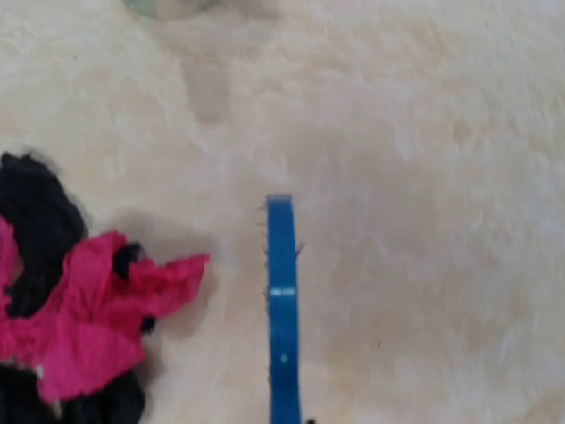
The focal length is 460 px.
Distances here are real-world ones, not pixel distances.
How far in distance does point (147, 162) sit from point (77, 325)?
0.360 feet

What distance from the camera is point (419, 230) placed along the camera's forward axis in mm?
285

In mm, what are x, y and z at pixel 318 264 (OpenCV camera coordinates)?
(21, 31, 263)

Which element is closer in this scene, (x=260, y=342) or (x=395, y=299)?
(x=260, y=342)

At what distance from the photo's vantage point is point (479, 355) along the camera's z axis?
276 millimetres

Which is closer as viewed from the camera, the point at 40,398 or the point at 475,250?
the point at 40,398

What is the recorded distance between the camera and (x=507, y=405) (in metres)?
0.273

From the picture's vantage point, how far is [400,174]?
0.956 ft

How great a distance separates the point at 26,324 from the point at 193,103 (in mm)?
154

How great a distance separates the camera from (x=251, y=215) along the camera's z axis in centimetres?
25.9

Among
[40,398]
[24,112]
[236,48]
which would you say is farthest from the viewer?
[236,48]

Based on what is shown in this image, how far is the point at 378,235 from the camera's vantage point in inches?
10.91

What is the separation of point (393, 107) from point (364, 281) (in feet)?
0.398

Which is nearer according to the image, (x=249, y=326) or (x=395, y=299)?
(x=249, y=326)

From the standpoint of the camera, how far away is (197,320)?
238 millimetres

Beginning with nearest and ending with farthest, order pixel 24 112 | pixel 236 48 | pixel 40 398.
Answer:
1. pixel 40 398
2. pixel 24 112
3. pixel 236 48

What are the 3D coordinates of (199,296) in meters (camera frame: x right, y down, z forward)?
(-0.045, 0.046, 0.241)

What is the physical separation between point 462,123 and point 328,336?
0.182 m

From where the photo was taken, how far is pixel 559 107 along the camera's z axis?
1.152 feet

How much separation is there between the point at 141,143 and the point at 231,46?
0.287 ft

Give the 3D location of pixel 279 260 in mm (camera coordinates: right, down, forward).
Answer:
(-1, 13, 120)

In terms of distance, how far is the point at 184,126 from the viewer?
26.2 cm

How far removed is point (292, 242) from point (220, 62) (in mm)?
190
